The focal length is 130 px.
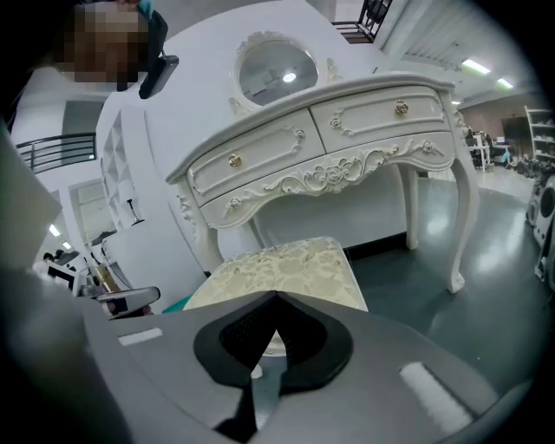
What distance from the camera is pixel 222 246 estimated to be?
37.45 inches

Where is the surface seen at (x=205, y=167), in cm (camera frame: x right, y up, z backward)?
(-18.7, 15.0, -29.7)

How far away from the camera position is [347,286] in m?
0.160

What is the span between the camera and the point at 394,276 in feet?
1.652

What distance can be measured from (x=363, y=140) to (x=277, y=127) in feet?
0.626

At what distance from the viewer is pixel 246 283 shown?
0.770ft

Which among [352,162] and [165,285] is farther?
[165,285]

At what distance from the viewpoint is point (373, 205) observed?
2.017 feet

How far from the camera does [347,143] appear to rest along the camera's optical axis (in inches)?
9.31

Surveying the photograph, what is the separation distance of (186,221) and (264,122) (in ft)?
3.317

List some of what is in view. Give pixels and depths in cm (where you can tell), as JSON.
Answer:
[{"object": "mirror", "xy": [278, 71]}, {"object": "table", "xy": [329, 146], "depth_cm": 24.9}]

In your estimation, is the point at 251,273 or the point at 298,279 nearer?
the point at 298,279

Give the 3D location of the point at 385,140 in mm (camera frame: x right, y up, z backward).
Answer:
(230, 184, -206)

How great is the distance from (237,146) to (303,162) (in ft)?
0.524

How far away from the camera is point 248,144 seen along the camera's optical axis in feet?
0.899

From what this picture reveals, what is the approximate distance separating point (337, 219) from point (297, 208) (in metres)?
0.231

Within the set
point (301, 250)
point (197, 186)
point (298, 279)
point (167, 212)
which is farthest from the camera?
point (167, 212)

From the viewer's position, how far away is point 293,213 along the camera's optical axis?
0.733m
